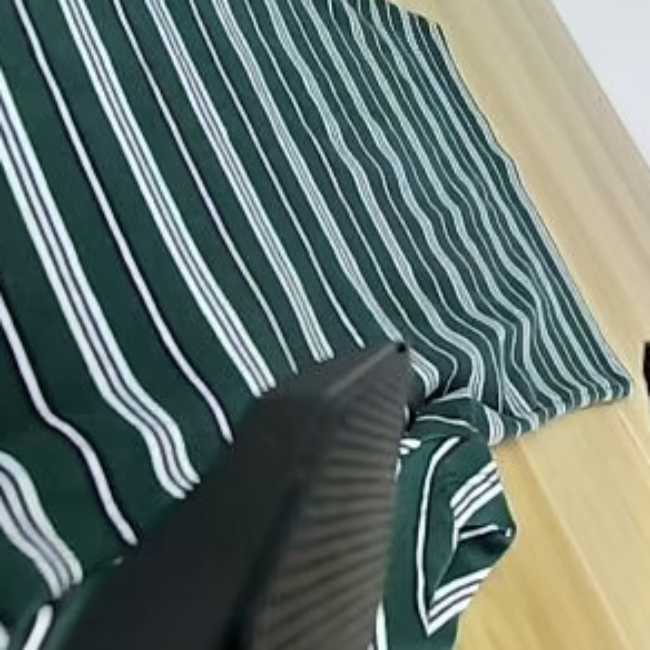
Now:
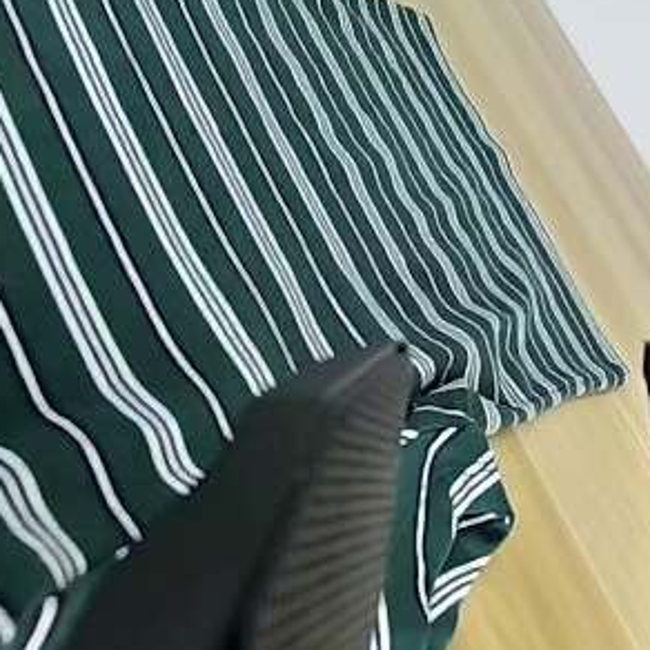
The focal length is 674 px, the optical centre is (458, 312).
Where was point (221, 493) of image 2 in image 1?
on the gripper
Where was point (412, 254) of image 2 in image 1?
[419, 262]
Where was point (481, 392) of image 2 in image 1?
[485, 402]
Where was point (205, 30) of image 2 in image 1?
[218, 36]
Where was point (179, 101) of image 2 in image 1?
[190, 107]
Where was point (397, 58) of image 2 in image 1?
[408, 67]
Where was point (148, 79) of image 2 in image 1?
[159, 85]
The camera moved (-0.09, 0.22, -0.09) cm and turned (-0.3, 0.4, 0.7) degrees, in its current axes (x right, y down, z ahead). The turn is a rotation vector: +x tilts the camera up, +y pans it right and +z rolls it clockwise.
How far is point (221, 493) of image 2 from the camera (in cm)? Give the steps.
In image 1: it moves with the camera, so can't triangulate
Depth ≈ 6.5 cm
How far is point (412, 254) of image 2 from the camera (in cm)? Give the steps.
In image 1: (419, 262)
Lens distortion: small
With the camera's turn undone = (419, 262) rotated by (0.3, -0.4, -0.7) degrees = (414, 259)
Disparity in y = 259 - 254 = 5 px, too small to triangulate
Depth ≈ 31.0 cm
